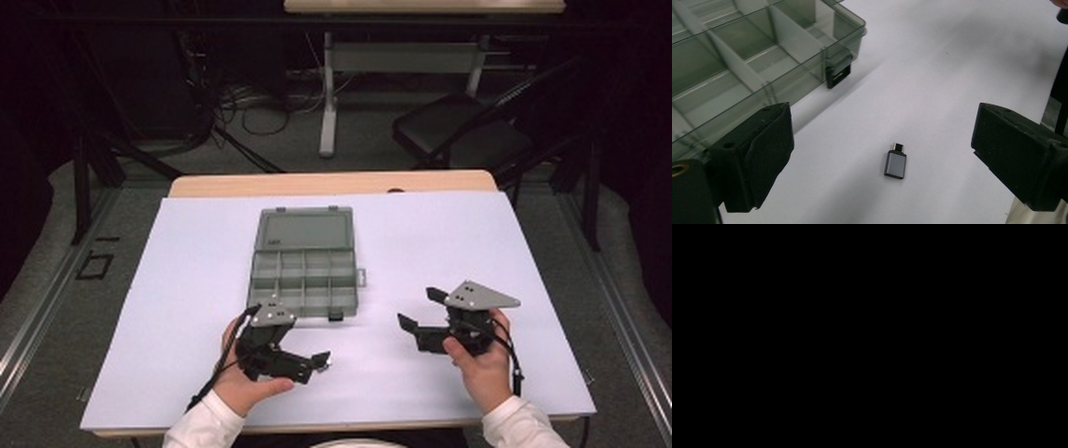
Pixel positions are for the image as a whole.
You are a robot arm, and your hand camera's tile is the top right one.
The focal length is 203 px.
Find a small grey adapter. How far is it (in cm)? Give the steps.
Pixel: (895, 162)
Opposite edges: (893, 176), (898, 144)
Apparent span = sqrt((898 - 893)**2 + (176 - 144)**2) = 32 px
Actual span ~ 2.6 cm
Distance from the camera = focal length * actual span / apparent span = 203 * 2.6 / 32 = 16.5 cm
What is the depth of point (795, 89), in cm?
15.1
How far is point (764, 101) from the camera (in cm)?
13.1
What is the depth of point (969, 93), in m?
0.212
